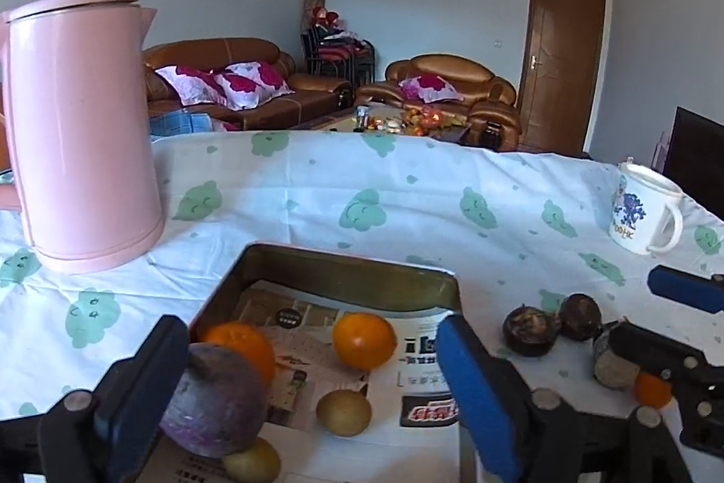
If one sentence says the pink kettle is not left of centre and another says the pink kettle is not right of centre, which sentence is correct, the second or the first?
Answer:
the second
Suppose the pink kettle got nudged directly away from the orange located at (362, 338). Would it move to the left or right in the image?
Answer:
left
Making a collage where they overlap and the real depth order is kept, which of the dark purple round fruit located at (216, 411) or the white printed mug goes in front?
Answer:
the dark purple round fruit
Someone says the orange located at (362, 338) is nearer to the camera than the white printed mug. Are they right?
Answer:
yes
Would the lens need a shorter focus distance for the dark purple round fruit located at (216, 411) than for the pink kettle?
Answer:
yes
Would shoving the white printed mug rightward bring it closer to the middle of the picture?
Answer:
no
